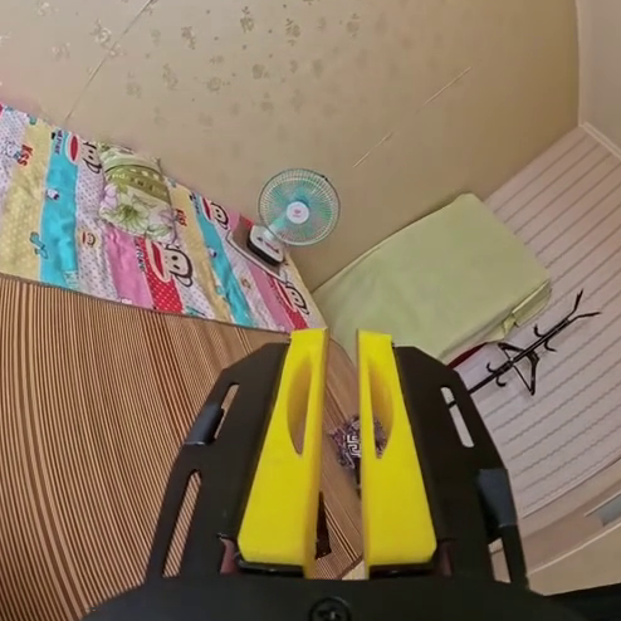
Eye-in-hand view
How much distance separates the camera from the surface at column 576, row 254? Report lengths in meters. Tell me briefly.
Answer:
Looks like 2.43 m.
For the surface at column 135, row 86 and the surface at column 500, row 156, which is farther from the camera? Answer in a sentence.
Answer:
The surface at column 500, row 156 sits farther back.
Which is closer to the camera if you compare the surface at column 244, row 211 and the surface at column 185, row 296? Tell me briefly.
Answer:
The surface at column 185, row 296, it seems.
What's the distance from my viewpoint to the surface at column 142, row 93? Report lengths in meters. Tell me briefly.
Answer:
Estimated at 1.21 m.
Find the distance between the surface at column 576, row 254 and the surface at column 244, row 211. Report lengths in meters. Tell me briefly.
Answer:
Best guess: 2.63 m.
